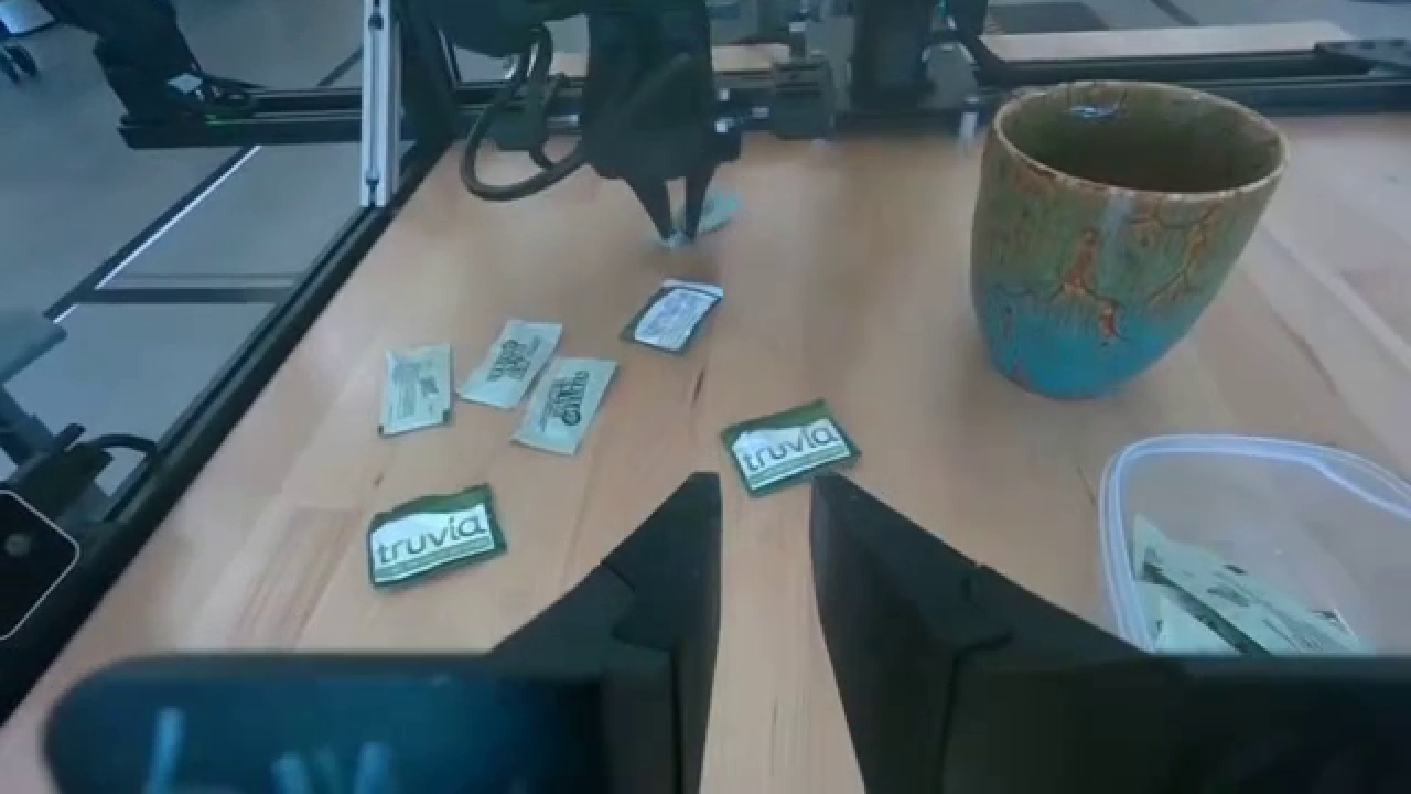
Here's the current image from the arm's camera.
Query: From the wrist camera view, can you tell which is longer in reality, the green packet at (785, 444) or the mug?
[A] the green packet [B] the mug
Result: B
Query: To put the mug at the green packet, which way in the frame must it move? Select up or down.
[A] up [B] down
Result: B
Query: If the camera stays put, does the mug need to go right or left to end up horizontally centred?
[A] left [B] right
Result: A
